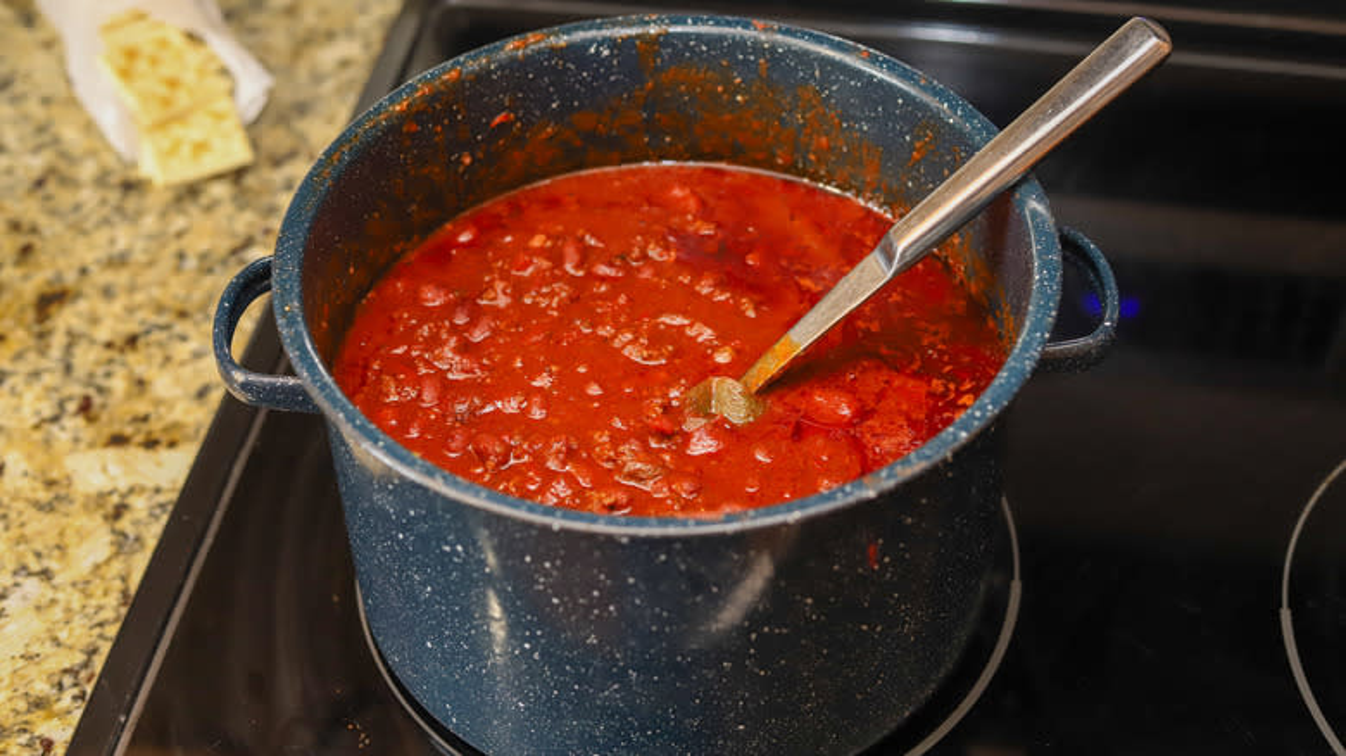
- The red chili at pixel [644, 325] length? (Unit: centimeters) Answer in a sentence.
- Based on the photo, the length of the red chili at pixel [644, 325] is estimated at 23.8 cm.
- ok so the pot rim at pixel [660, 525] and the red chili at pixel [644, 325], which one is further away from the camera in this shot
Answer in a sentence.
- When the pot rim at pixel [660, 525] and the red chili at pixel [644, 325] are compared by camera distance, the farther is the red chili.
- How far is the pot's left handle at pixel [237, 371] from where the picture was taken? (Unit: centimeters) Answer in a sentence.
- The image puts the pot's left handle at pixel [237, 371] at a depth of 68.5 cm.
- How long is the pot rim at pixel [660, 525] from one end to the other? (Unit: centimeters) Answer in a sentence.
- The overall length of the pot rim at pixel [660, 525] works out to 24.4 cm.
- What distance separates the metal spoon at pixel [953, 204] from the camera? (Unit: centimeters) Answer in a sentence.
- From where the picture was taken, the metal spoon at pixel [953, 204] is about 69.7 cm away.
